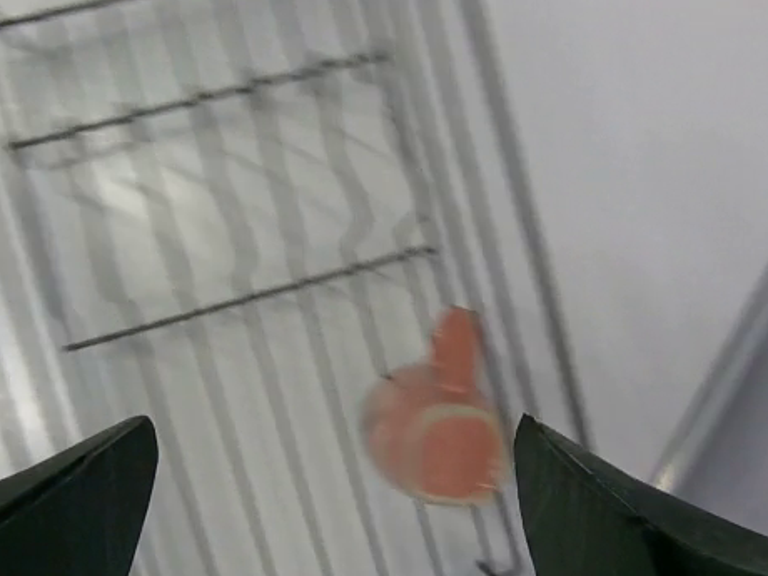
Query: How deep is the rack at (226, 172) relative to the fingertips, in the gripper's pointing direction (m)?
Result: 0.232
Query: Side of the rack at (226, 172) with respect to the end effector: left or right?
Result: left
